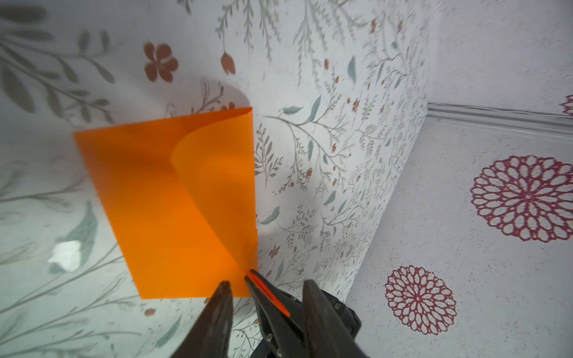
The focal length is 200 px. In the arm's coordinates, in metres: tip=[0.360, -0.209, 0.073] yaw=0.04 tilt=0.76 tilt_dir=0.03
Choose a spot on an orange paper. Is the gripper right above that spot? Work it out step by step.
Orange paper: pixel (172, 169)
Where the gripper would land: (196, 220)
Error right in the picture ≈ -0.008 m
Error up in the picture ≈ 0.038 m
Picture right, in the arm's axes = (cos(yaw), sin(yaw)) = (cos(0.04), sin(0.04)) = (0.999, 0.040)
Picture up, in the arm's axes = (-sin(yaw), cos(yaw)) = (-0.040, 0.999)
Move = error right × picture right + error up × picture up = -0.008 × (0.999, 0.040) + 0.038 × (-0.040, 0.999) = (-0.010, 0.038) m
New position = tip + move = (0.360, -0.209) + (-0.010, 0.038) = (0.350, -0.171) m
Distance to move = √((-0.010)² + 0.038²) = 0.039 m
Lined up (within 0.02 m)? 0.039 ≥ 0.02, so no
